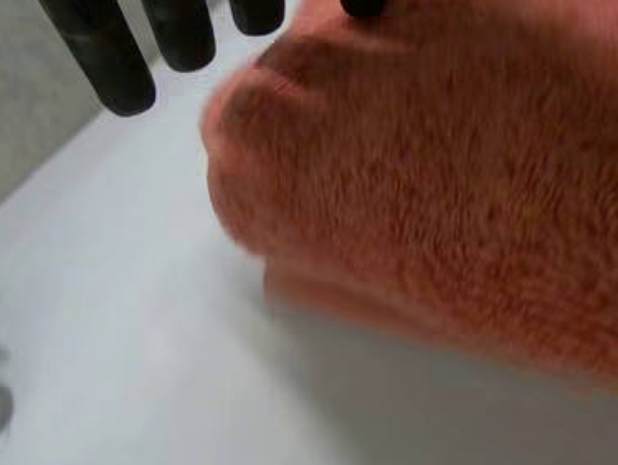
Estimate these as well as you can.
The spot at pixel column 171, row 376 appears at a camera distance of 0.231 meters.
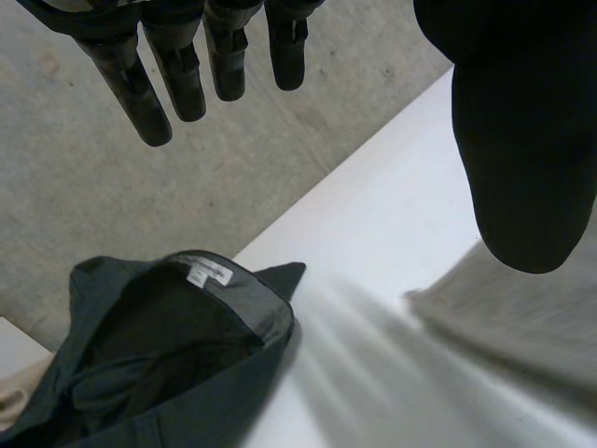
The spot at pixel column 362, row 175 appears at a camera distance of 0.568 meters.
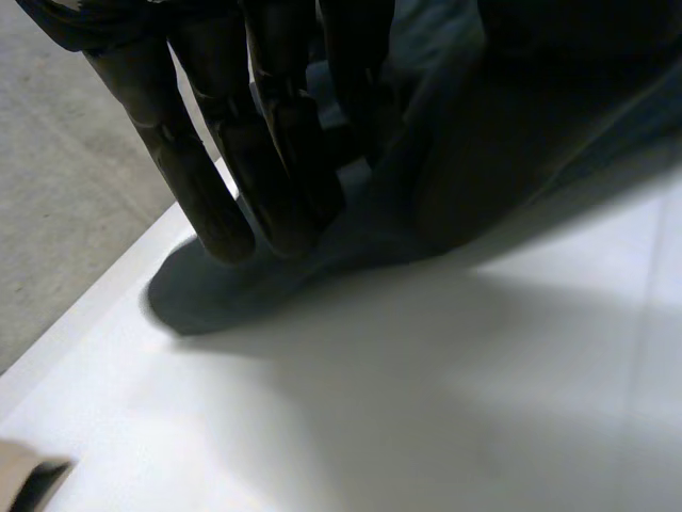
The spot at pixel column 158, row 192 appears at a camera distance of 0.555 meters.
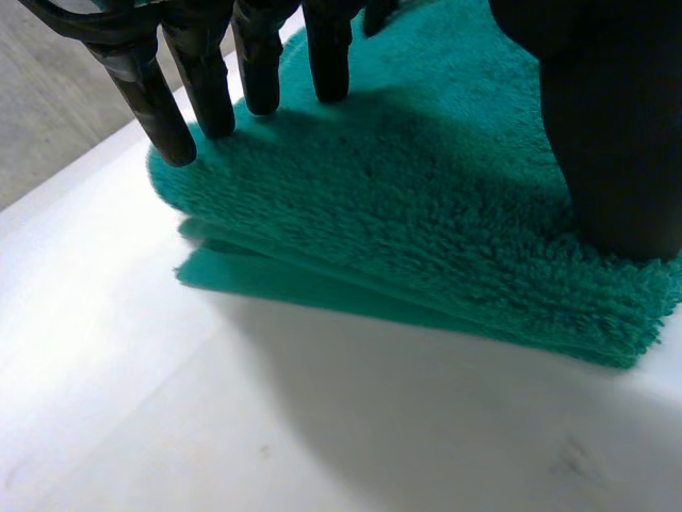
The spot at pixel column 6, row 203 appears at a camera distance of 0.542 meters.
